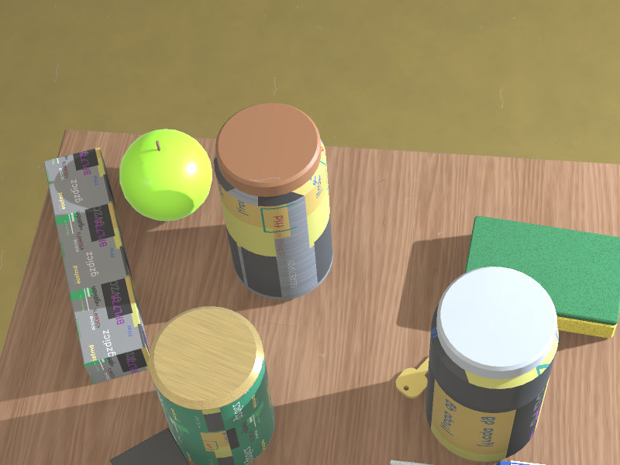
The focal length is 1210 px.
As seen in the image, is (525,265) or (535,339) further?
(525,265)

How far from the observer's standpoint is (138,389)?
2.895 ft

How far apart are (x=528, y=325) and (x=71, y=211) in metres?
0.38

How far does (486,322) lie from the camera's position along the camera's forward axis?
737mm

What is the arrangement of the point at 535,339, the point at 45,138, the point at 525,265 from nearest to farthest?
the point at 535,339 < the point at 525,265 < the point at 45,138

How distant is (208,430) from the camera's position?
0.78 meters

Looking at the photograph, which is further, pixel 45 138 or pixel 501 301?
pixel 45 138

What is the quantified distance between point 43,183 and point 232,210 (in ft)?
3.89

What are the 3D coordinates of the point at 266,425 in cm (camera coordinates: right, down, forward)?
(-3.0, 13.2, 82.6)

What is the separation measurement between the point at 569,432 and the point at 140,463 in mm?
298

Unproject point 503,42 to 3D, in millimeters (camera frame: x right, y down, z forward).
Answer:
(330, -325, 2062)

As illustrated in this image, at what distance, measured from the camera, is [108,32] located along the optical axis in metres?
2.12

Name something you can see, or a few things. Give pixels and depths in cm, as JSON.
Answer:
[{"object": "can", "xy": [213, 386], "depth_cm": 75.9}, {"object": "key", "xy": [413, 380], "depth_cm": 87.1}]

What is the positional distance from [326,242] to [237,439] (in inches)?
6.52

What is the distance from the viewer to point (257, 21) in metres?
2.12

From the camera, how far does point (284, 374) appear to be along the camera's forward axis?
883 mm

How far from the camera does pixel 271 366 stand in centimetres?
88.7

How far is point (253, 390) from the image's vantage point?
0.77 metres
